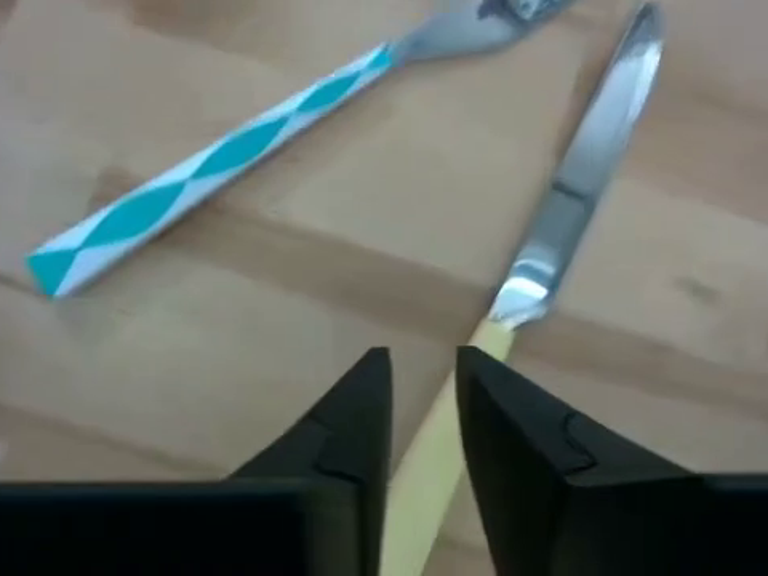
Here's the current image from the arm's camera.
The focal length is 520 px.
Tap the fork seen at (208, 168) on its side nearest the knife seen at (576, 208). Does it scoot left or right as the camera sees it?
[A] left
[B] right
Answer:
A
In this frame rotated by 180 degrees, is the knife seen at (576, 208) to the right or left of the fork seen at (208, 168)?
[A] left
[B] right
Answer:
A
